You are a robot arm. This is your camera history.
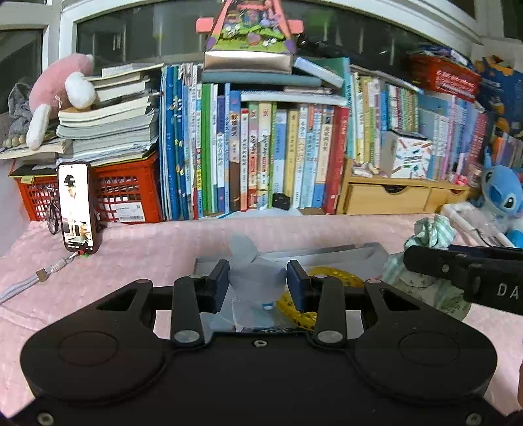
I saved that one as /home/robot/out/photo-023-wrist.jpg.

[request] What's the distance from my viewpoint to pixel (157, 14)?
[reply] 0.485 metres.
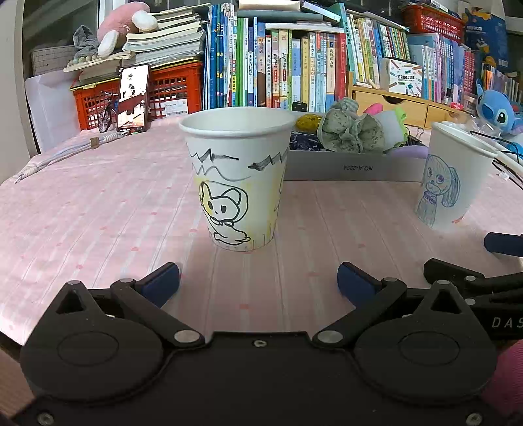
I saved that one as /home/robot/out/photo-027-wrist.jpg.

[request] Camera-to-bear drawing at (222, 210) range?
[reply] 0.156 metres.
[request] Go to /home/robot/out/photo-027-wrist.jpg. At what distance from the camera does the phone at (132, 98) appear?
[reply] 0.462 metres.
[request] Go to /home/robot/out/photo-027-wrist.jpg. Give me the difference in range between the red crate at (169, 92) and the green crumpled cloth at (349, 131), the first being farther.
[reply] 0.261 metres.
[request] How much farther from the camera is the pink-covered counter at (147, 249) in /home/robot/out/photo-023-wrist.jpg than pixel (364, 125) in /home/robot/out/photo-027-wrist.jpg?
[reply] 0.139 metres.
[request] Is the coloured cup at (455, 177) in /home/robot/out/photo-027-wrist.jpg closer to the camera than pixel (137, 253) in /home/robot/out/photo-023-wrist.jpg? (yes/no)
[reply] Yes.
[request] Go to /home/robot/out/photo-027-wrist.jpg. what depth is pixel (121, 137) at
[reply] 0.456 metres.
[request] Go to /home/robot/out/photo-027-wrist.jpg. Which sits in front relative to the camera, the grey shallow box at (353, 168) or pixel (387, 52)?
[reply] The grey shallow box at (353, 168).
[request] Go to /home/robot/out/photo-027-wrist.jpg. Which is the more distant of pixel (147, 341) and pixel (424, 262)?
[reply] Pixel (424, 262).
